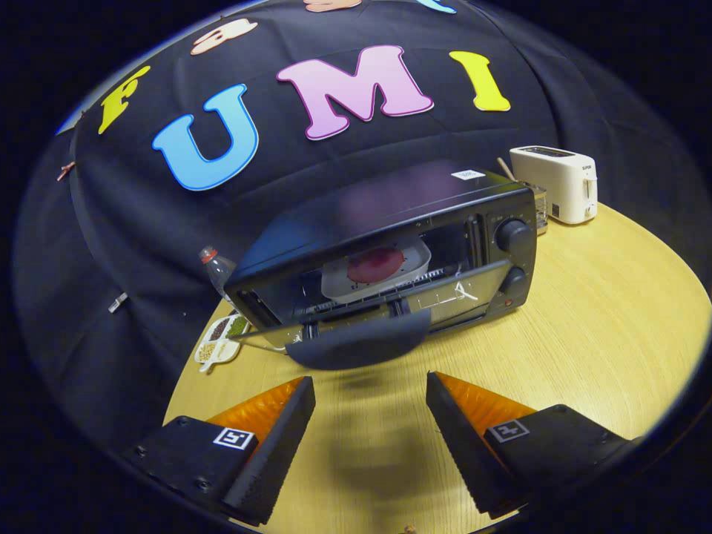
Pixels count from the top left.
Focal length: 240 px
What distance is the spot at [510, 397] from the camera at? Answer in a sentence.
It's about 18.7 cm away.

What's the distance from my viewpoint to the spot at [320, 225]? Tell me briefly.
Roughly 25.2 cm.

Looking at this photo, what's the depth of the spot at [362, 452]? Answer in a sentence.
The spot at [362, 452] sits about 19.7 cm away.

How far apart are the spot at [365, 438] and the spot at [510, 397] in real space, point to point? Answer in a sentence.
I get 17.4 cm.

